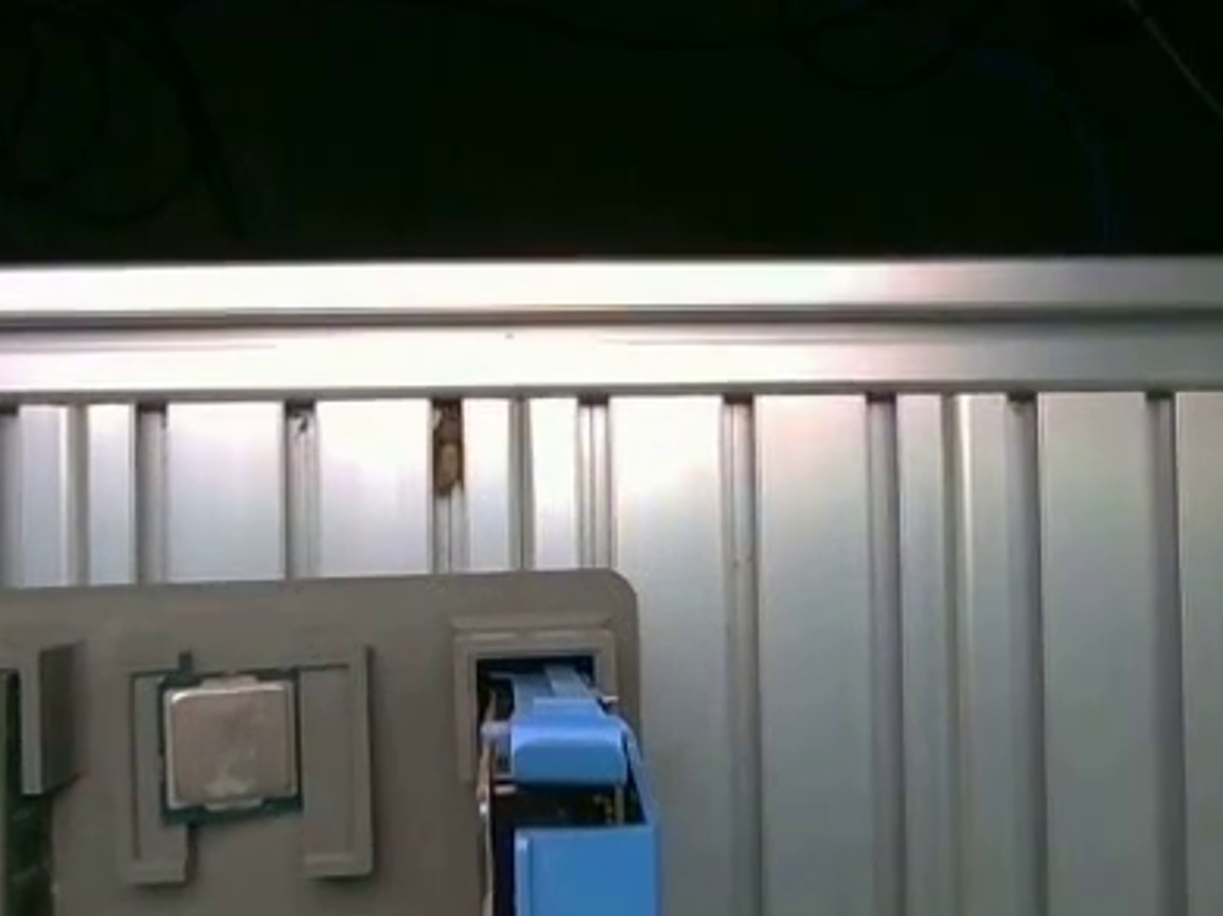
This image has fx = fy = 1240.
**I'm wondering whether the processor chip is less wide than 7.5 cm. Yes or no?**
yes

